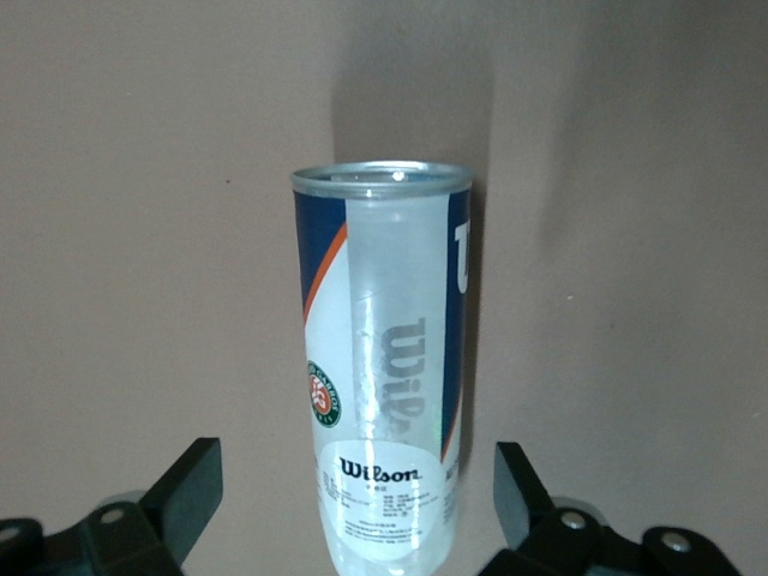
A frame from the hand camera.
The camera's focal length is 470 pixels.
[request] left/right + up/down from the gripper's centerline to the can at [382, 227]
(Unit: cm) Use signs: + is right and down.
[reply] [0.8, -8.5]
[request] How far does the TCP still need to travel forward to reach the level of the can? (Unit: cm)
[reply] 0.7
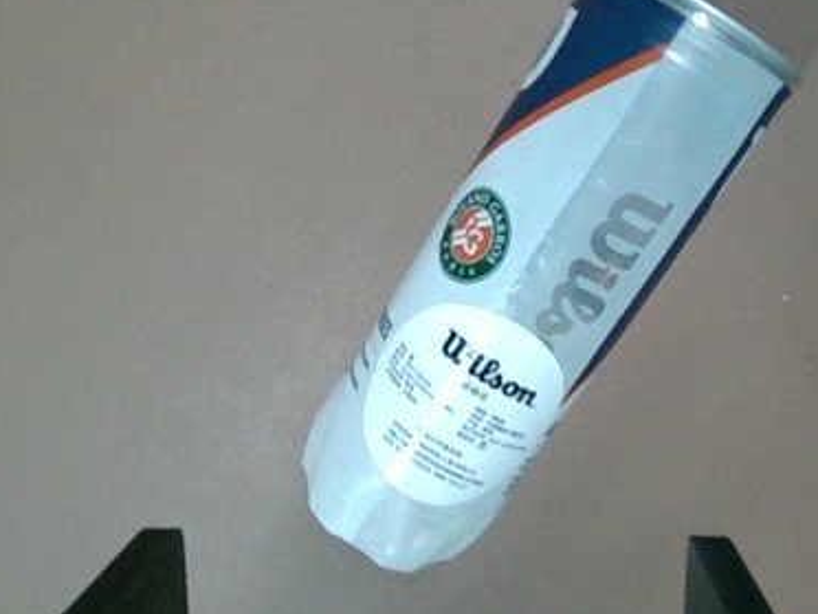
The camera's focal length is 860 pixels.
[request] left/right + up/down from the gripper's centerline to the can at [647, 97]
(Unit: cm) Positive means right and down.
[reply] [5.4, -10.2]
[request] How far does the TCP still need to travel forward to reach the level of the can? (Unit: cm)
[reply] 8.6
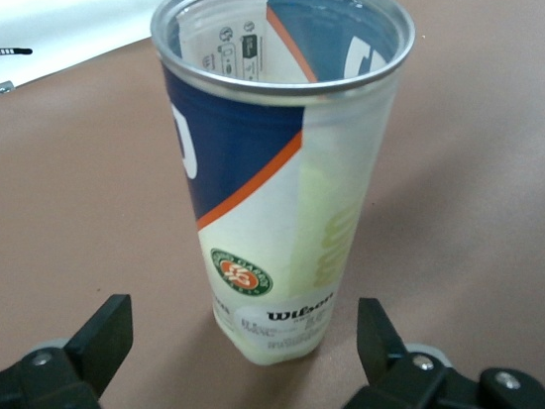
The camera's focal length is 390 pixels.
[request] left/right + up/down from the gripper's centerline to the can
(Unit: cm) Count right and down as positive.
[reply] [1.5, -11.0]
